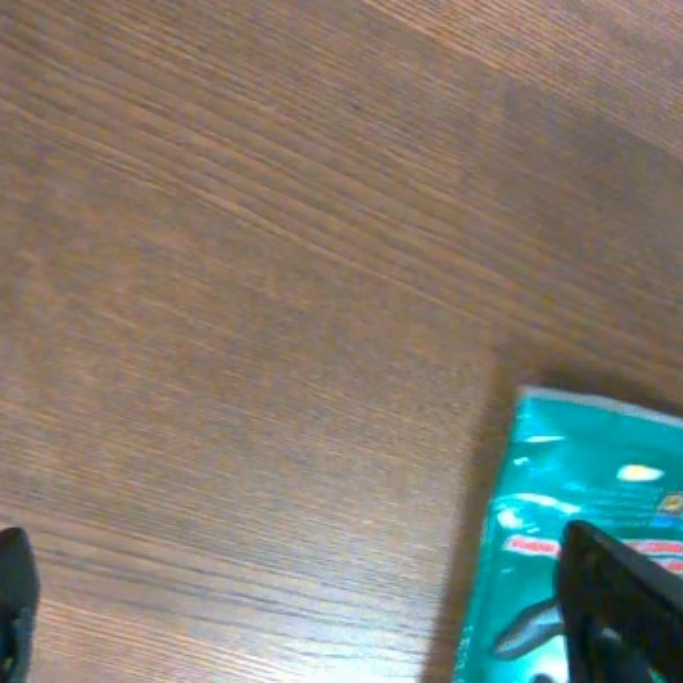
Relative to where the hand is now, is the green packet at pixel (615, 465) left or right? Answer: The answer is right.
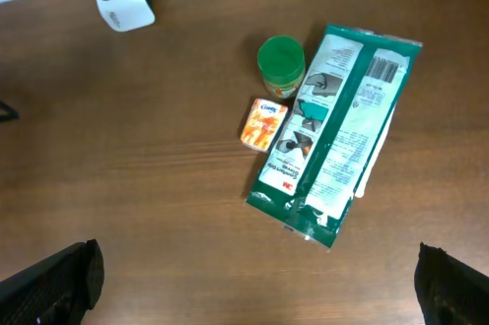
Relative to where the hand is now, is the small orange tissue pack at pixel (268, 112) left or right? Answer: The answer is right.
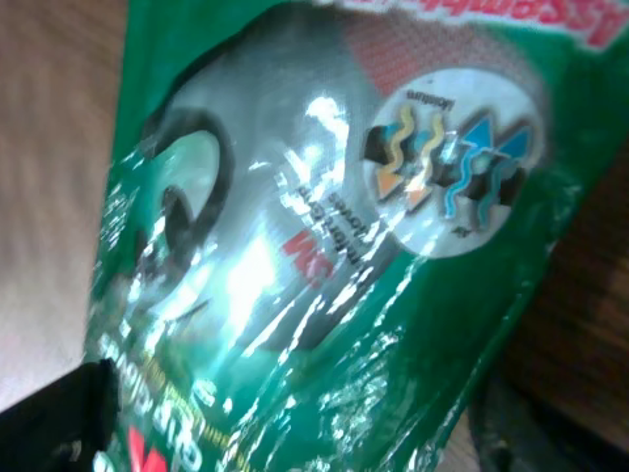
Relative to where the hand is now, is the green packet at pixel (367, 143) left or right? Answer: The answer is right.
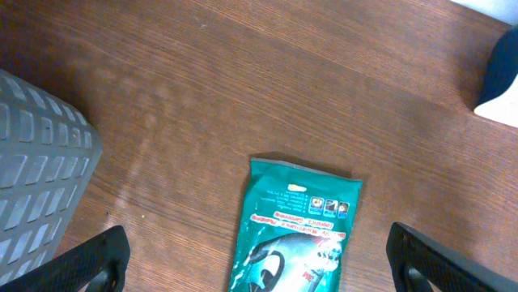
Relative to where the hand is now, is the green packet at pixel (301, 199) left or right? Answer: The answer is right.
